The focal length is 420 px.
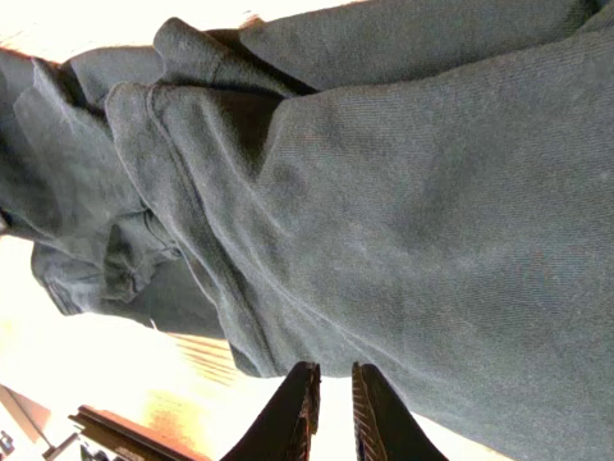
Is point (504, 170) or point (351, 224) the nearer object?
point (504, 170)

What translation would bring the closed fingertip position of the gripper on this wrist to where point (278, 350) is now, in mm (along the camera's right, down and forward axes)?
(-20, 25, 114)

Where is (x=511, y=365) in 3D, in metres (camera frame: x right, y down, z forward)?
(0.068, 0.045, 0.133)

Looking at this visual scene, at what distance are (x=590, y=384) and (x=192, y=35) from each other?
17.8cm

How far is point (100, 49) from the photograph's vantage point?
19.2 cm

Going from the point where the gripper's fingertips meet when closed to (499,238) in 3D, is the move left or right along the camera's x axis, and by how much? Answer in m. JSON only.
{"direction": "right", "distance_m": 0.052}

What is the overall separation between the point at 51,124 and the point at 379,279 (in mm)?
197

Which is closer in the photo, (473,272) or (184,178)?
(473,272)

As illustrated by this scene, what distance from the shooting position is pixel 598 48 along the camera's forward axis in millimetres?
92

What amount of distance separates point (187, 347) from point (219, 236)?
0.145 meters

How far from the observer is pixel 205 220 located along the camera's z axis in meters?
0.184

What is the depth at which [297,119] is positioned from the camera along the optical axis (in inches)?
5.60

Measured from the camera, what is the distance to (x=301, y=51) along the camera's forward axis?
0.138 meters

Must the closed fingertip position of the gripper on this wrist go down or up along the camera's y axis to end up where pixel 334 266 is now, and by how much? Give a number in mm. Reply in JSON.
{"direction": "up", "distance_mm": 21}

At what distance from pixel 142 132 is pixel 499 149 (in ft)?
0.441

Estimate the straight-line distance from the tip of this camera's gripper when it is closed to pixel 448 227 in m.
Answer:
0.063

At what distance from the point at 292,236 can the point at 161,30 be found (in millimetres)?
89

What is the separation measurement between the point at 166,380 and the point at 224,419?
6.0 centimetres

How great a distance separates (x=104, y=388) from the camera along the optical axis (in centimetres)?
44.8

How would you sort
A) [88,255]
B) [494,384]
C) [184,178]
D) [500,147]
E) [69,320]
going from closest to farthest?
[500,147] < [494,384] < [184,178] < [88,255] < [69,320]

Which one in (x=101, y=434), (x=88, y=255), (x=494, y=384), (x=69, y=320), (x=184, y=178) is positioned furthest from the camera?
(x=101, y=434)

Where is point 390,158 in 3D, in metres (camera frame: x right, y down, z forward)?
(0.027, -0.023, 0.130)

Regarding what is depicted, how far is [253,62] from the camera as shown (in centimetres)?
14.9

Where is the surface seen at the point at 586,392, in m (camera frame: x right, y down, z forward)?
(0.090, 0.052, 0.127)

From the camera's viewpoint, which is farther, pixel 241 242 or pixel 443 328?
pixel 241 242

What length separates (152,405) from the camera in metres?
0.392

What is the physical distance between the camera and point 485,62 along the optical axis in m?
0.108
